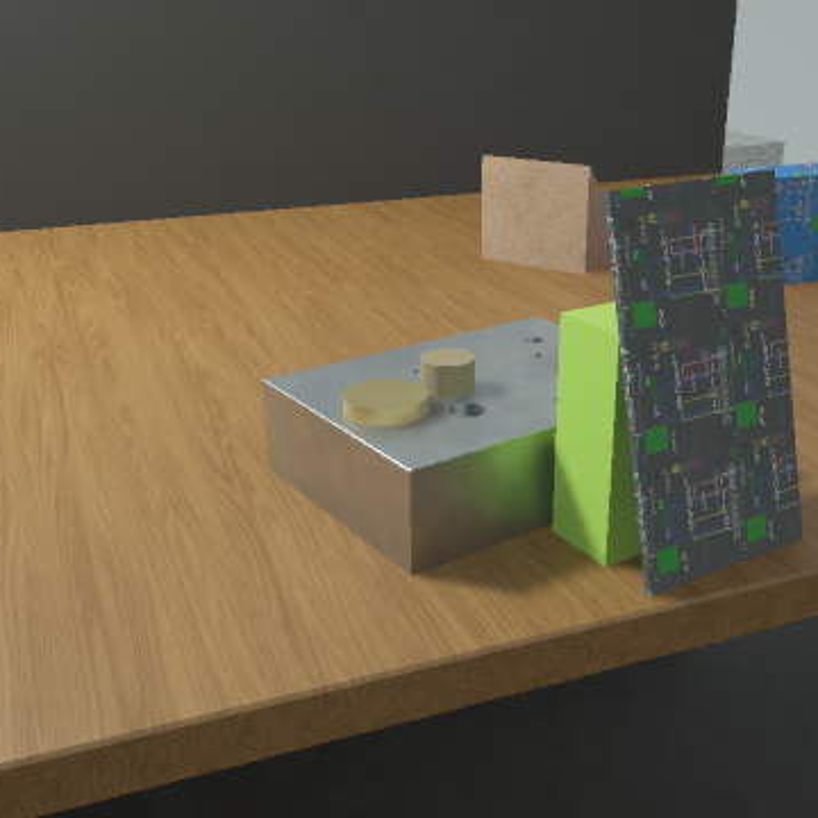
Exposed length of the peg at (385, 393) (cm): 1.0
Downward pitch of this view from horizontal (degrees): 22
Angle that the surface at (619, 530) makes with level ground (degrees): 90
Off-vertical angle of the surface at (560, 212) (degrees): 0
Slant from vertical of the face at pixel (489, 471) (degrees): 0
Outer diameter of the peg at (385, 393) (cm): 4.7
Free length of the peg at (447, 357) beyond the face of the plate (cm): 1.9
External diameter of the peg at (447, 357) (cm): 3.1
